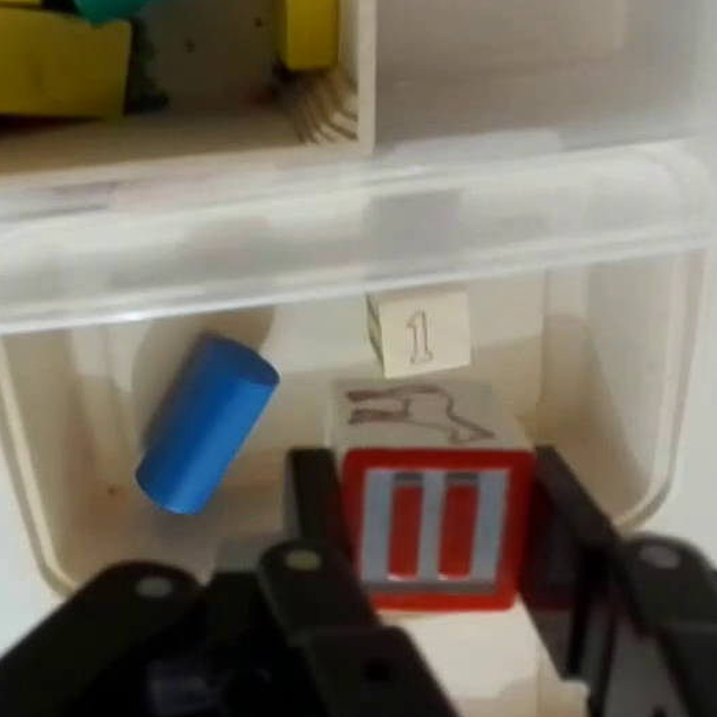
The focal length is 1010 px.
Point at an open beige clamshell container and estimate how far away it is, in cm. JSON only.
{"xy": [96, 533], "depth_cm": 39.1}
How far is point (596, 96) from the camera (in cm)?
34.5
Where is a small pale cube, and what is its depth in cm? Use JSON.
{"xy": [426, 334], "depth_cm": 38.4}
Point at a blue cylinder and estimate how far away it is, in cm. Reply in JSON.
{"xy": [209, 423], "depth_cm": 37.0}
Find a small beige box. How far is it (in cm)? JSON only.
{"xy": [173, 157], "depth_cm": 27.9}
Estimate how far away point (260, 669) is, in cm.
11.9
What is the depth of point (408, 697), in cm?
9.3
